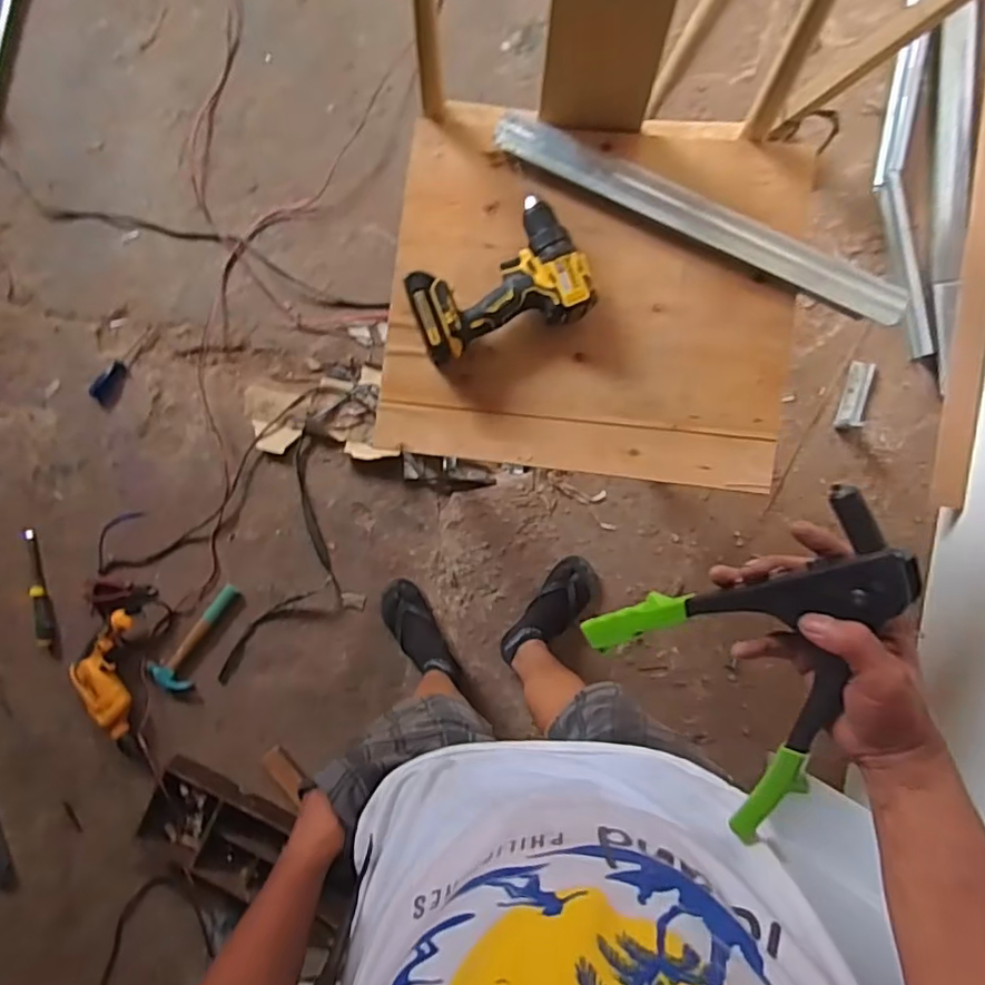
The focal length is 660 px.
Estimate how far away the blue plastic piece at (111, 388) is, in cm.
137.0
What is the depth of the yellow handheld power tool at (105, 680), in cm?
140.2
